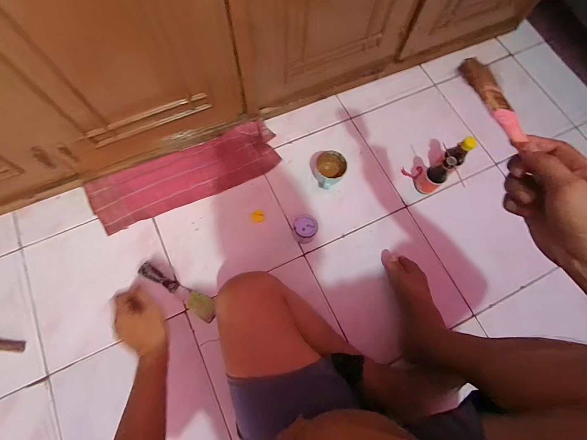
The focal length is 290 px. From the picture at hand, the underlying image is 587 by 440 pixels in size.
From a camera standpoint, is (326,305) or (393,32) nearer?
(326,305)

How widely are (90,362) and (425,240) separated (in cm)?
83.6

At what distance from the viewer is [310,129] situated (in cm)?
83.6

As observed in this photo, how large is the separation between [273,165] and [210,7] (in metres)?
0.369

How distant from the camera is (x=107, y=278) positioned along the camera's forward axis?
2.288ft

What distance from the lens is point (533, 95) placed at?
0.980 m

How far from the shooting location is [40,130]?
24.40 inches

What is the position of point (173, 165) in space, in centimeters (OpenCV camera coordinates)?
(-32.3, -14.6, 78.8)

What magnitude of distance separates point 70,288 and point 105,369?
204mm

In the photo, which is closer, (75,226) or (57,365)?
(57,365)

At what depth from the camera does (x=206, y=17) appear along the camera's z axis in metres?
0.529

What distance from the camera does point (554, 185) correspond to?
286 millimetres

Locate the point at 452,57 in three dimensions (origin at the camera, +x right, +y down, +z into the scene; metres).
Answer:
(0.602, -0.615, 1.108)

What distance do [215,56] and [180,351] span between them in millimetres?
641

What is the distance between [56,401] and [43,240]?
36.5 centimetres

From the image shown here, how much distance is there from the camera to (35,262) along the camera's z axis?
701 mm

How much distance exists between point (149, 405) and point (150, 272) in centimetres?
31.1

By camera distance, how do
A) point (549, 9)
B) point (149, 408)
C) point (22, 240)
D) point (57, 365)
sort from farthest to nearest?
point (549, 9) > point (22, 240) > point (57, 365) > point (149, 408)

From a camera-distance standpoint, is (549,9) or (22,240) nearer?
(22,240)

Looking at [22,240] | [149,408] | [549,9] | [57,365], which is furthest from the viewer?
[549,9]

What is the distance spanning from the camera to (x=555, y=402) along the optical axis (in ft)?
1.210

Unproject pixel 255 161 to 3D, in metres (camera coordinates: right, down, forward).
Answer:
(-0.102, -0.155, 0.784)

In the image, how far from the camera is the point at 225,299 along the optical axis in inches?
20.50
